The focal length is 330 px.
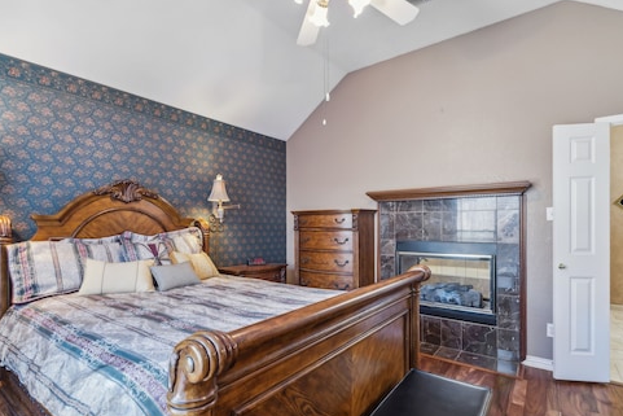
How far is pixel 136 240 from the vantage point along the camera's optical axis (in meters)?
2.97

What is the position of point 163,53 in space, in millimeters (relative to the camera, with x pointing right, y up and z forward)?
(-1379, 1417, 3200)

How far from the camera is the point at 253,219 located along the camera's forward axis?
4543 mm

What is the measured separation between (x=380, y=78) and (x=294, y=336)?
383 cm

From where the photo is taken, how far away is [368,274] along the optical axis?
398 centimetres

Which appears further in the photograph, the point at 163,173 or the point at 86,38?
the point at 163,173

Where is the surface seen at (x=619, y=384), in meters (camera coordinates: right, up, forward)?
(2.48, -1.43, 2.62)

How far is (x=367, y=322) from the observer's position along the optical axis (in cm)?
155

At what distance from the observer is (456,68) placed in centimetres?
367

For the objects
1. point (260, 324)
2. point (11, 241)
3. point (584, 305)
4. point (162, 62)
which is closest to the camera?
point (260, 324)

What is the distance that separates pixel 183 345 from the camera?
70cm

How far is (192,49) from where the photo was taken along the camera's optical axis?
3299 millimetres

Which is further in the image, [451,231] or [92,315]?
[451,231]

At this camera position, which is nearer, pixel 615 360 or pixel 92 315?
pixel 92 315

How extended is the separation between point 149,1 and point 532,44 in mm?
3412

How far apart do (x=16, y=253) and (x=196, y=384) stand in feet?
7.92

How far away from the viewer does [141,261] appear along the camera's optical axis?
2.68 meters

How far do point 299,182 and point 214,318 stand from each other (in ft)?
11.0

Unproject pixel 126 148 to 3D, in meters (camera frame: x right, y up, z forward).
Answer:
(-1.81, 0.57, 3.27)

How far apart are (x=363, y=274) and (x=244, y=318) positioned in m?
2.38

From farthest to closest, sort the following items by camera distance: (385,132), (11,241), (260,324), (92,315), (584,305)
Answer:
(385,132) > (584,305) > (11,241) > (92,315) > (260,324)

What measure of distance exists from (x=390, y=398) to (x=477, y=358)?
2.11 metres

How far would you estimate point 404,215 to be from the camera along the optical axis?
3826 mm
